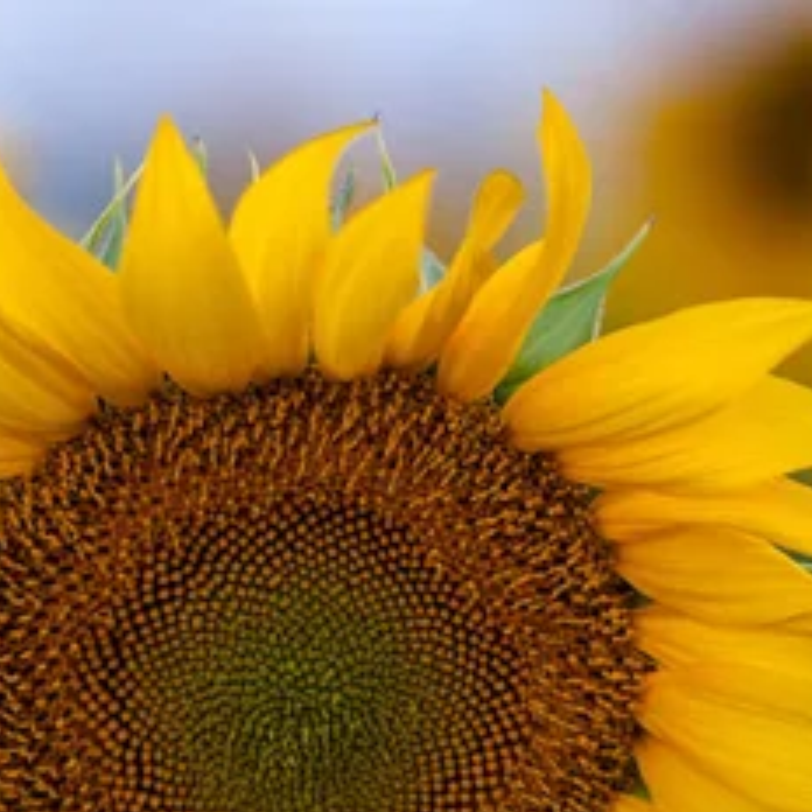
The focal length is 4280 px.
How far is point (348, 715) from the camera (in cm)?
72.6
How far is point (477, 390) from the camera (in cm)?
68.0
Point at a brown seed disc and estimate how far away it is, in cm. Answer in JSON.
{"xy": [292, 698], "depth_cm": 72.4}
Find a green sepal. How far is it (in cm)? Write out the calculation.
Location: (568, 320)
Edges: (498, 400), (652, 222)
Apparent size = sqrt((652 - 498)^2 + (400 - 222)^2) = 235 px
Physical size ≈ 3.7 cm
Depth = focal length * physical size / apparent size = 4280 * 3.7 / 235 = 67.4 cm
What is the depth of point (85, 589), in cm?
71.1
